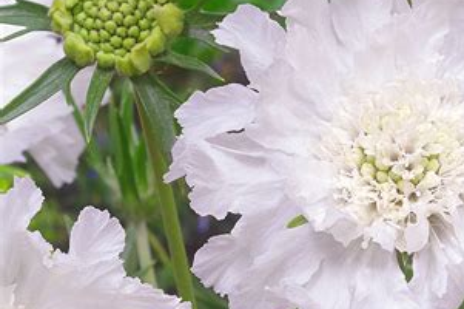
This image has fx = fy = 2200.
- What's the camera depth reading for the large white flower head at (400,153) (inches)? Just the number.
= 13.8
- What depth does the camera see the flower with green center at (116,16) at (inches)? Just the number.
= 14.1
